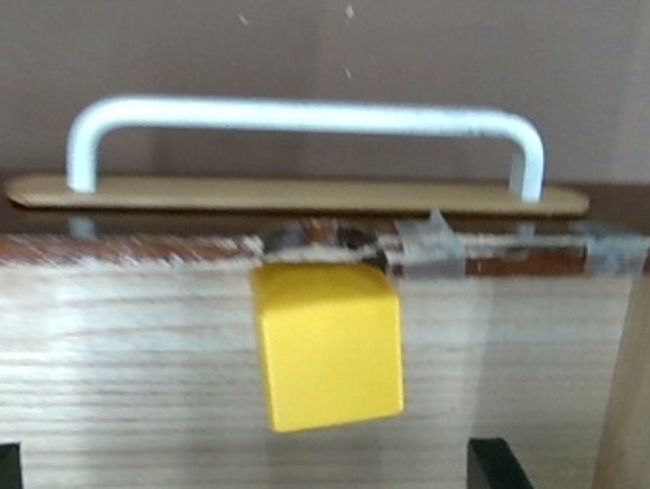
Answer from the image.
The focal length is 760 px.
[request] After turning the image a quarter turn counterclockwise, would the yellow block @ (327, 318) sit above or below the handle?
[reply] above
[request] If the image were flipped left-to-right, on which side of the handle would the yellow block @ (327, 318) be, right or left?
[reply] left
